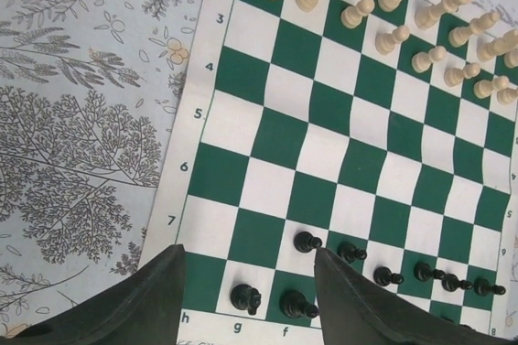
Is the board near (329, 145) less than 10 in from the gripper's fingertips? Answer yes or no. Yes
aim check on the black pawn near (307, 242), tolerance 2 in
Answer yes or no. No
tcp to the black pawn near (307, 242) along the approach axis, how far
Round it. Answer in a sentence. The forward distance from the fingertips along the gripper's axis to the black pawn near (307, 242) is 3 in.
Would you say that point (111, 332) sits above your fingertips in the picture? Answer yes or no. No.
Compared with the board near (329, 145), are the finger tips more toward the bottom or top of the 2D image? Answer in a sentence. The finger tips are nearer the bottom of the 2D image than the board near (329, 145).
